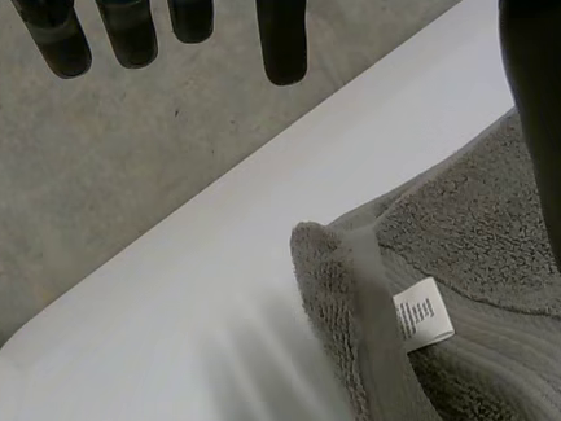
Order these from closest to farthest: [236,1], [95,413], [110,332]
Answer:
[95,413]
[110,332]
[236,1]

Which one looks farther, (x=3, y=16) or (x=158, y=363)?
(x=3, y=16)

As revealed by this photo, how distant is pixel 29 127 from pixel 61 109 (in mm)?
42

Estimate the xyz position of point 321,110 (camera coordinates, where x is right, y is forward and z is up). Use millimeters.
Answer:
(54, 665, 130)

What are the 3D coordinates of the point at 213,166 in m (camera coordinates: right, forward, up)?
(-0.088, 0.674, 0.058)

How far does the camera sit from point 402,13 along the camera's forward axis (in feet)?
2.344

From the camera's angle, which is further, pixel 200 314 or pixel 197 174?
pixel 197 174

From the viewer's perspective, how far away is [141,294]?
19.35 inches

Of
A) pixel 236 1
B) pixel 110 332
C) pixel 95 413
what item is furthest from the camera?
pixel 236 1

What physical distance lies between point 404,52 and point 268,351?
19.61 inches

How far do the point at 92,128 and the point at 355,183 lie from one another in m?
0.353

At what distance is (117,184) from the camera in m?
0.641

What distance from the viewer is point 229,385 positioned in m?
0.299

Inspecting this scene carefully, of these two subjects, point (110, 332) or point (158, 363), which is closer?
point (158, 363)

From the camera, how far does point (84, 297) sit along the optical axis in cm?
58.7

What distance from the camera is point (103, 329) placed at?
48.0 cm

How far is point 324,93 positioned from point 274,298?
1.380 feet

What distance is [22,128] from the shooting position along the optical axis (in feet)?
1.948

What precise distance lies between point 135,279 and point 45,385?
5.30 inches

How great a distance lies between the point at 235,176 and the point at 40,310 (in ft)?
0.975

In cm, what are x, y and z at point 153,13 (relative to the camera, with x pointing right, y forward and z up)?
(-15.0, 60.8, 23.4)

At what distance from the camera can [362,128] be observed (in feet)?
1.723

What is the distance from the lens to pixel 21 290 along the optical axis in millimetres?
632
